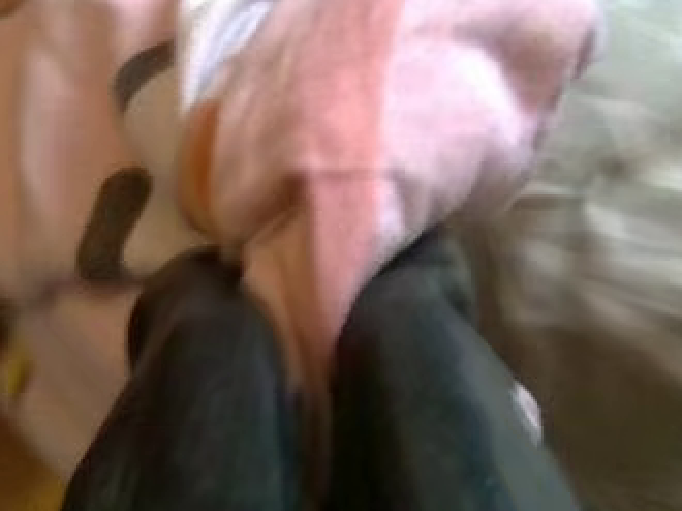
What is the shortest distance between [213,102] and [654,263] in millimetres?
297

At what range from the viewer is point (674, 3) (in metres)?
0.38

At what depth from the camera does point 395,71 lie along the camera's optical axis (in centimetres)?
7.8

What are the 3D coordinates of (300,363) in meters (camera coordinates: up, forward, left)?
(-0.009, 0.071, 0.004)

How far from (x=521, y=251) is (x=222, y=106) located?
0.945ft

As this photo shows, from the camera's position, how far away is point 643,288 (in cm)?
34.4

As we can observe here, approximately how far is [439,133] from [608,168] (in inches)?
11.65

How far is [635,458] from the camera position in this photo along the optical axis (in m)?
0.38

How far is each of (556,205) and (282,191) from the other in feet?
0.97

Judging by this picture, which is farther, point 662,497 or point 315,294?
point 662,497

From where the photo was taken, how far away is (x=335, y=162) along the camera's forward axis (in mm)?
73

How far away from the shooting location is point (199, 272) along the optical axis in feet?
0.24

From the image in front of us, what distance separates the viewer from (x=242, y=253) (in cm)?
7.5

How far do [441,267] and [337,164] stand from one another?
1.3cm

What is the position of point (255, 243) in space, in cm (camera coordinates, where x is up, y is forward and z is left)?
(0.1, 7.5, 0.8)

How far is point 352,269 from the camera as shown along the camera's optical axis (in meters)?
0.07

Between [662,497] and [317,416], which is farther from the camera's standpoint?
[662,497]

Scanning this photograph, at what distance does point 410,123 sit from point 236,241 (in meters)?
0.02

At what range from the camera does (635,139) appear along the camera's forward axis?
0.36 meters

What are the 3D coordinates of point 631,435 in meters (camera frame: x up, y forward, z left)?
(-0.077, 0.370, -0.124)
